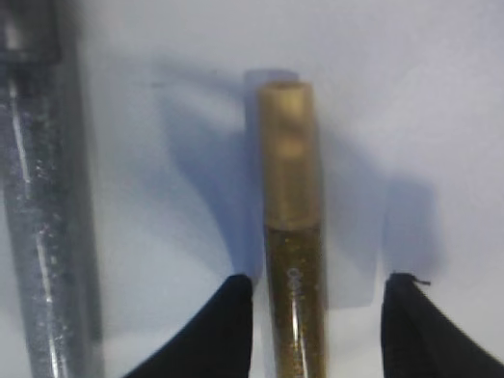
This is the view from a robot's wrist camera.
**Would pushing the gold glitter glue tube at (291, 256) to the left, as seen from the camera, move it toward the silver tube at (44, 238)?**
yes

**If the wrist rolled 180 degrees so the camera is upside down, would the silver tube at (44, 238) show up to the right or left of the gold glitter glue tube at (291, 256)?**
right

